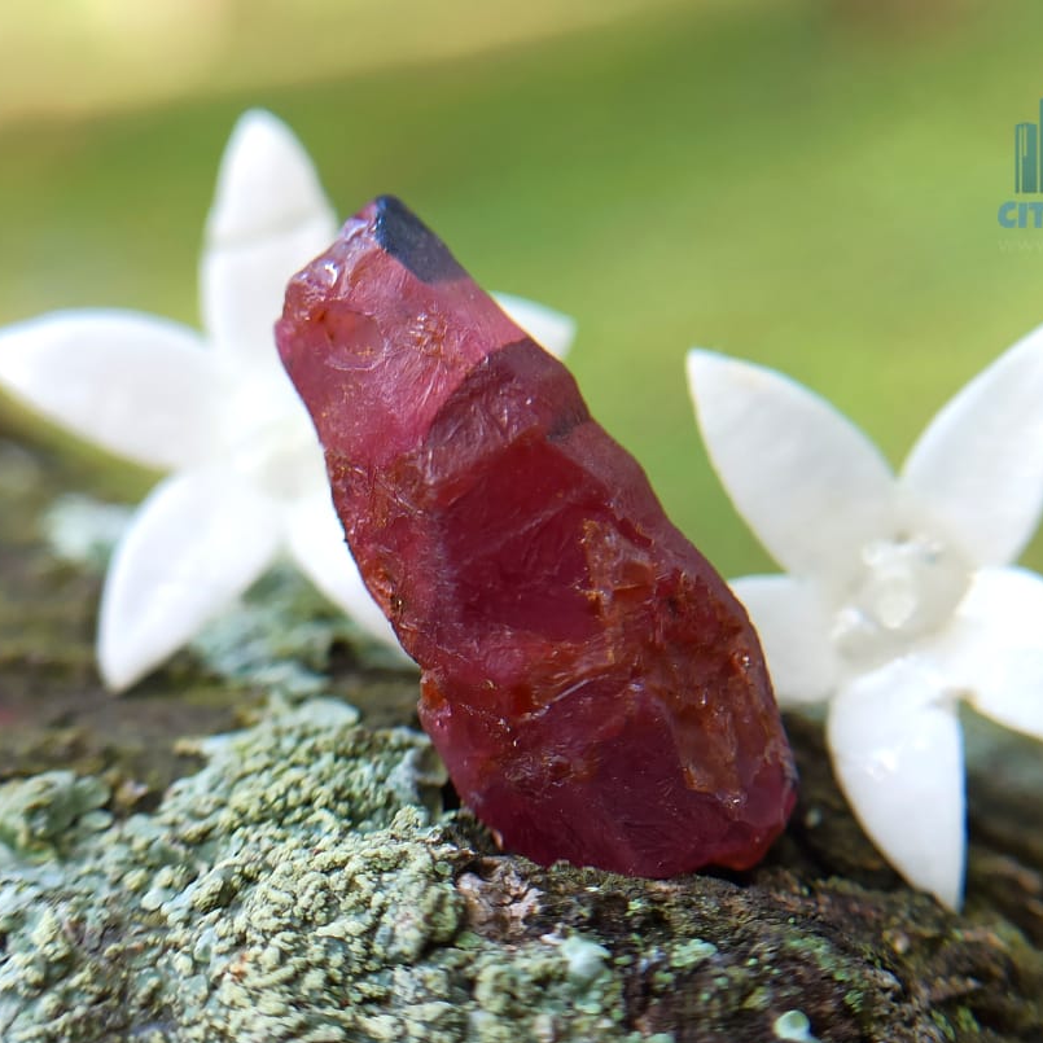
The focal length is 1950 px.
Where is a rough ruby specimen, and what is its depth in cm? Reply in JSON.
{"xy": [530, 575], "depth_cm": 4.5}
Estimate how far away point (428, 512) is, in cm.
4.4
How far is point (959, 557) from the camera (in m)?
0.051
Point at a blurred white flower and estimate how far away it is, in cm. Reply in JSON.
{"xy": [211, 415], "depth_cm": 5.7}
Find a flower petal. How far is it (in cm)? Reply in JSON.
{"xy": [261, 244], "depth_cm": 5.7}
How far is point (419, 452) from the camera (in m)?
0.044
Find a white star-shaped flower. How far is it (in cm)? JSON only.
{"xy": [923, 588], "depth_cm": 5.1}
